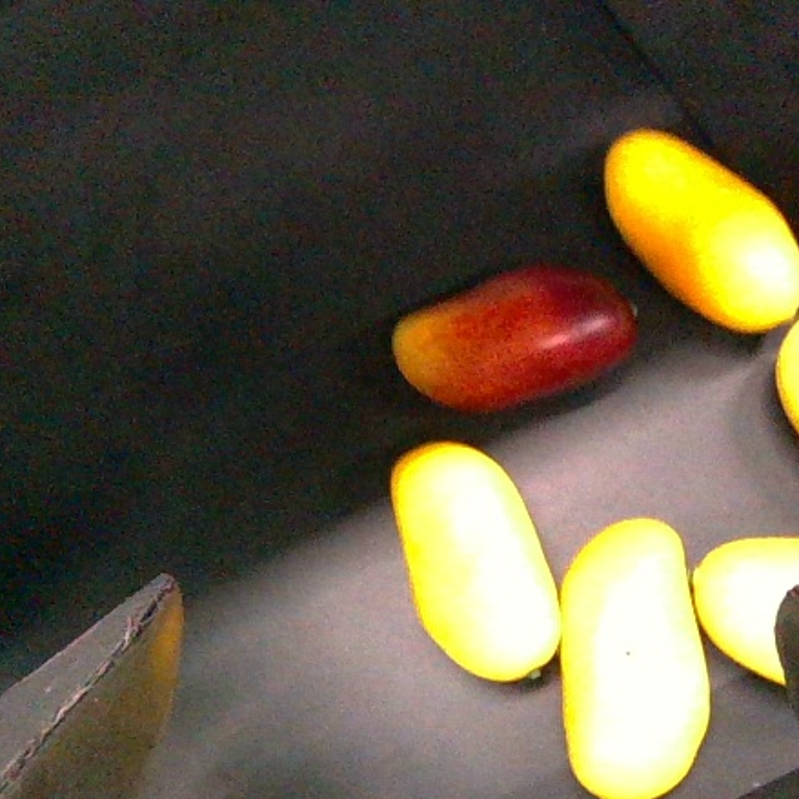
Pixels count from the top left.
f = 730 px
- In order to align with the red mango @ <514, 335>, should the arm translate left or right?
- Right.
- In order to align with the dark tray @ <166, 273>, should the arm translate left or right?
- Left.
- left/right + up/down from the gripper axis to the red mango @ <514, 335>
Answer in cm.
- 3.7 cm to the right; 6.0 cm down.
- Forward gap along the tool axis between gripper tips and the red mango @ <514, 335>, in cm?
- 25.5 cm.
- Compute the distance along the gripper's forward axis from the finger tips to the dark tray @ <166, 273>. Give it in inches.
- 14.3 in.
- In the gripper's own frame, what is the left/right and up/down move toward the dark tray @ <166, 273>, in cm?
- 16.6 cm to the left; 6.2 cm down.
